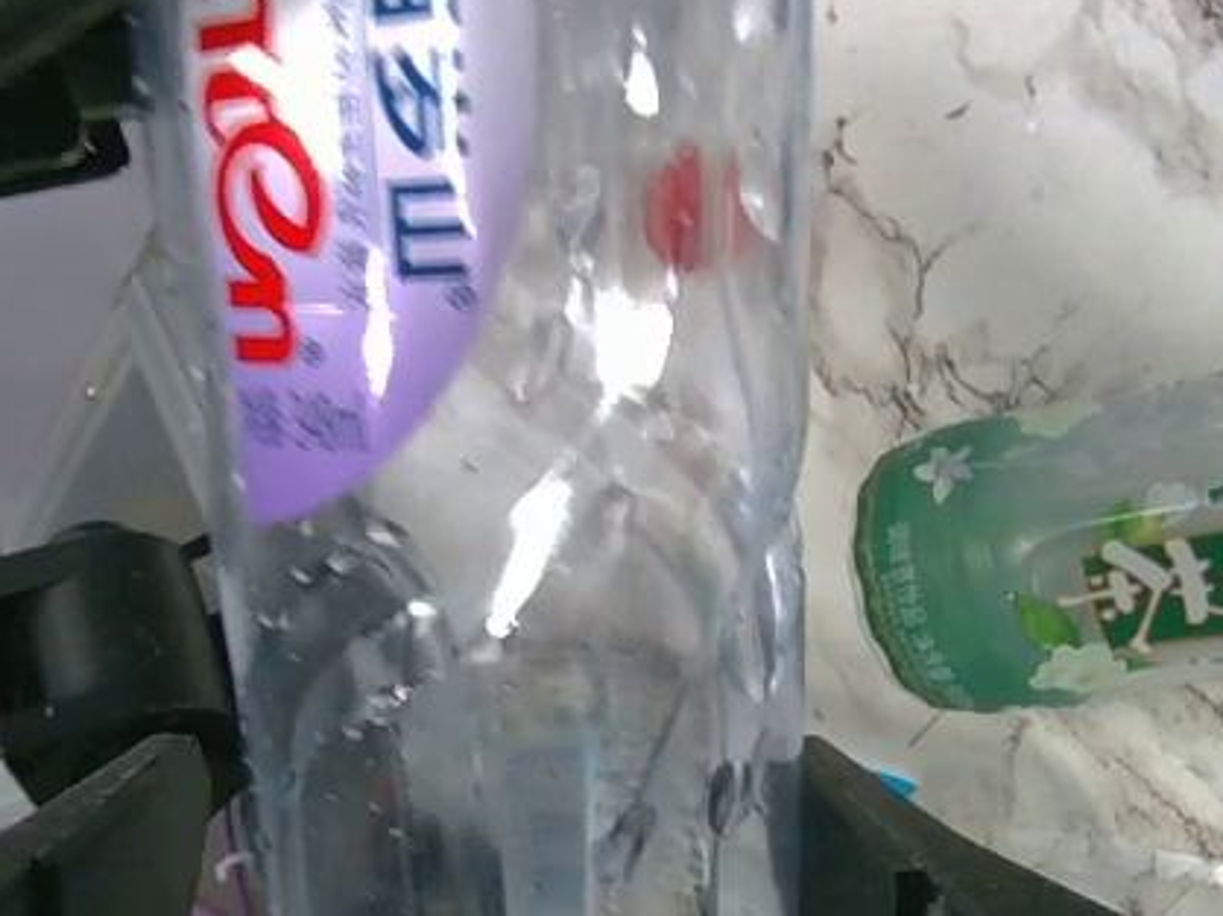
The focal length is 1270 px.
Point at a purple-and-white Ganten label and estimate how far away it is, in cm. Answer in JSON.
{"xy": [361, 27], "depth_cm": 8.6}
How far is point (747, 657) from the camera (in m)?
0.111
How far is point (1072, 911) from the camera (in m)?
0.092
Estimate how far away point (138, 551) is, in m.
0.403
